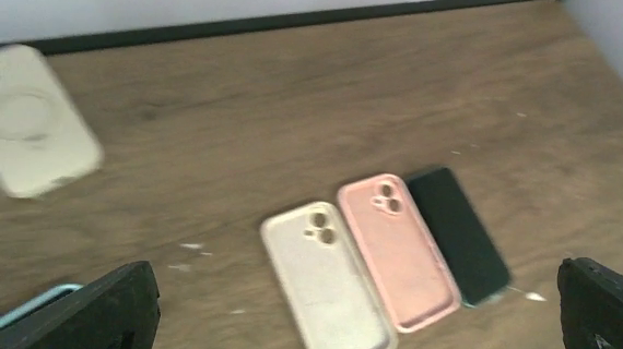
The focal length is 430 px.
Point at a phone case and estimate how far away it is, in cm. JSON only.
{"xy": [345, 331], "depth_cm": 37.9}
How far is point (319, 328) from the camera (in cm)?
37.3
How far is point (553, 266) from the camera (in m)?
0.487
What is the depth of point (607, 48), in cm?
79.9
